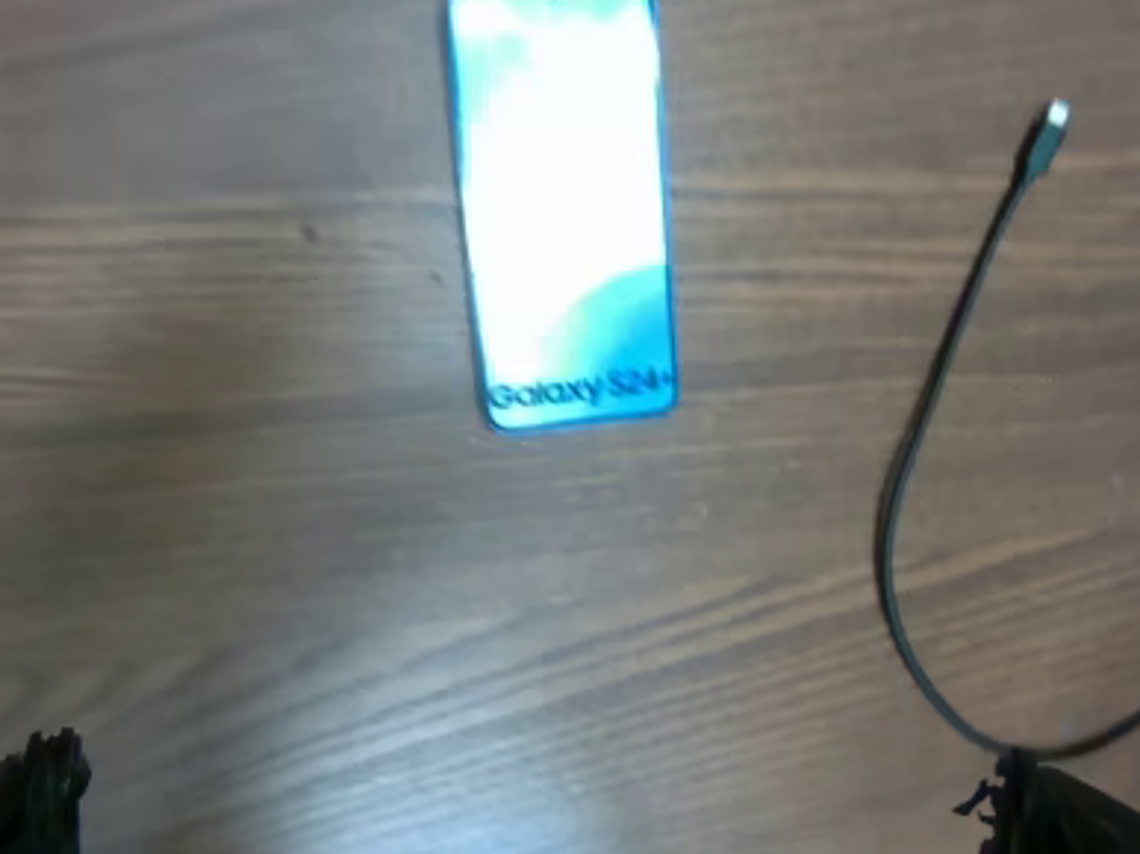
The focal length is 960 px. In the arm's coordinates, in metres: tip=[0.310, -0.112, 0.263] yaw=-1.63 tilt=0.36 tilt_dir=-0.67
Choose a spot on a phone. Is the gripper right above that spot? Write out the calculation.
Phone: at (558, 116)
Going straight down, the gripper lands at: (387, 441)
Gap right in the picture ≈ 0.061 m
Gap up in the picture ≈ 0.118 m
Picture right, in the arm's axes = (cos(yaw), sin(yaw)) = (cos(-1.63), sin(-1.63)) = (-0.059, -0.998)
Picture up, in the arm's axes = (-sin(yaw), cos(yaw)) = (0.998, -0.059)
Move = gap right × picture right + gap up × picture up = 0.061 × (-0.059, -0.998) + 0.118 × (0.998, -0.059) = (0.114, -0.068) m
New position = tip + move = (0.310, -0.112) + (0.114, -0.068) = (0.424, -0.180) m
Distance to move = √(0.114² + (-0.068)²) = 0.133 m
Lined up (within 0.02 m)? 0.133 ≥ 0.02, so no
